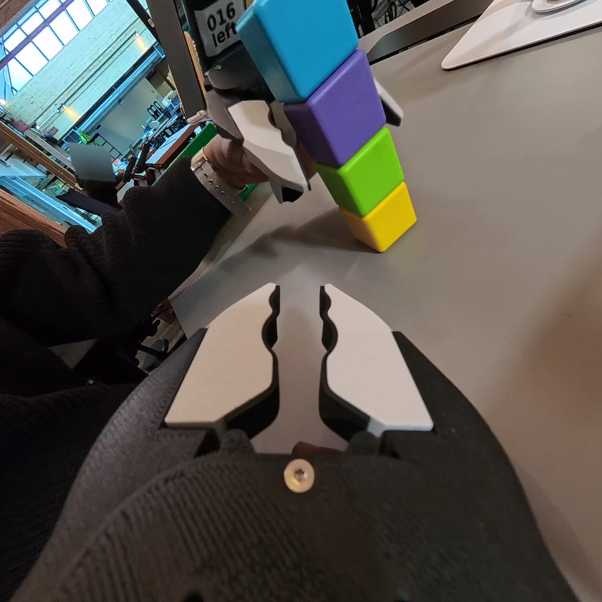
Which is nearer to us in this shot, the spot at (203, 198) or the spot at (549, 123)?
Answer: The spot at (549, 123).
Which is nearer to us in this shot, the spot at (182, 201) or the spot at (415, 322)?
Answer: The spot at (415, 322).
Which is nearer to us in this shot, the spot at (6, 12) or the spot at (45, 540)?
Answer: The spot at (45, 540).
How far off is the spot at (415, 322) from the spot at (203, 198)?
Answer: 11.3 inches.
